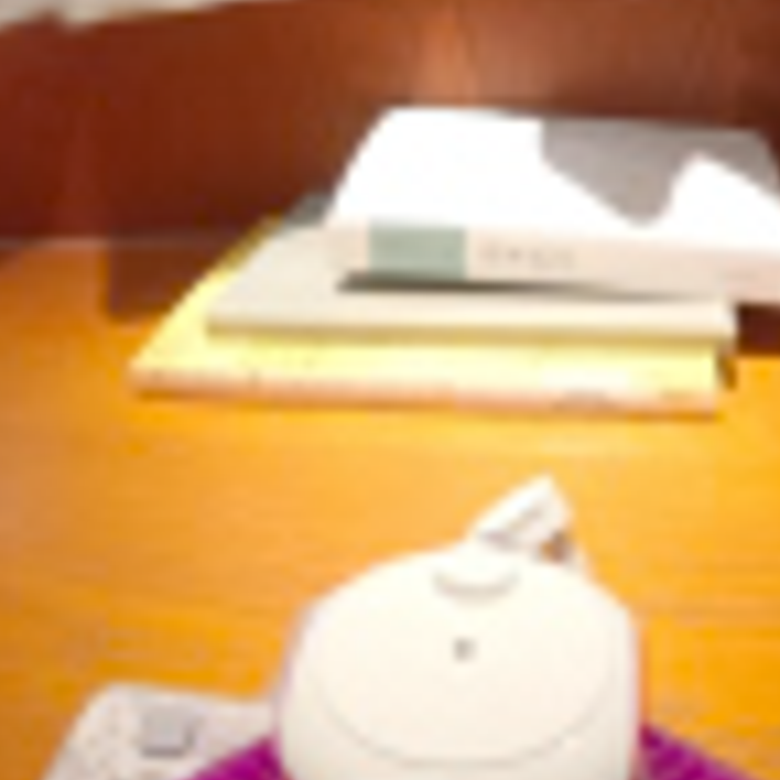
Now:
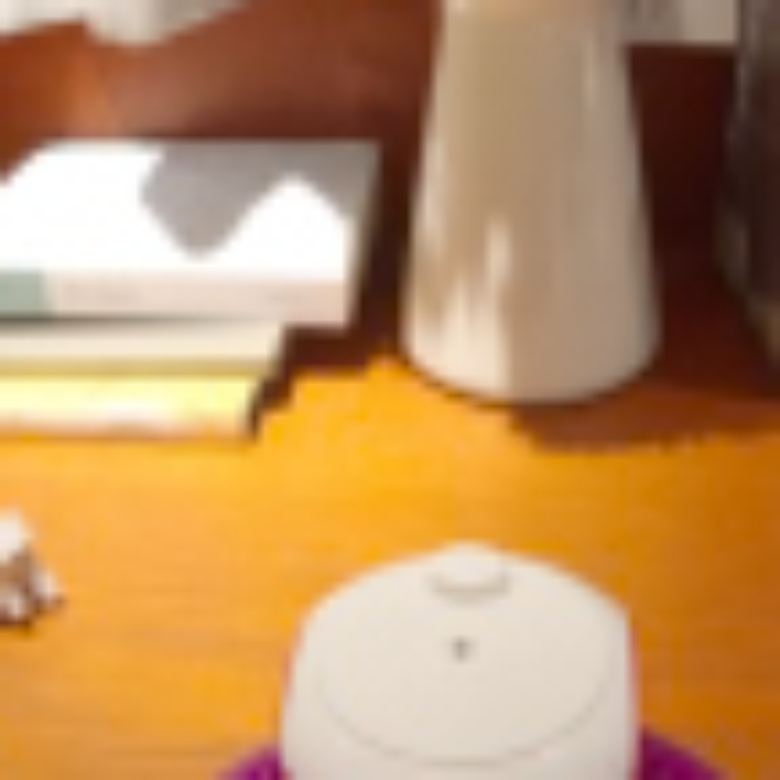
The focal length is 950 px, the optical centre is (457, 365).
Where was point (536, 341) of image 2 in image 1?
out of view
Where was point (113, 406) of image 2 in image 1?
[558, 376]
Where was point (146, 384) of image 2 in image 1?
[590, 354]
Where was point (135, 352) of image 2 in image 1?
[576, 319]
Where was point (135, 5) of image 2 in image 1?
out of view
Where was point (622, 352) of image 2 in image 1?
out of view
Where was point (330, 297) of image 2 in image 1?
out of view
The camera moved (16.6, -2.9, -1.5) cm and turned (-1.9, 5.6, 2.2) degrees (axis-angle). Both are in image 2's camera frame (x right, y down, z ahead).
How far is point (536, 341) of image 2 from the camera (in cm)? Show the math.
Same point in image 1: out of view, so can't triangulate
Depth by eye ≈ 42.7 cm
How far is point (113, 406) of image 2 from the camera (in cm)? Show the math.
Same point in image 1: (558, 376)
Lens distortion: too large to triangulate
Depth by eye ≈ 42.9 cm
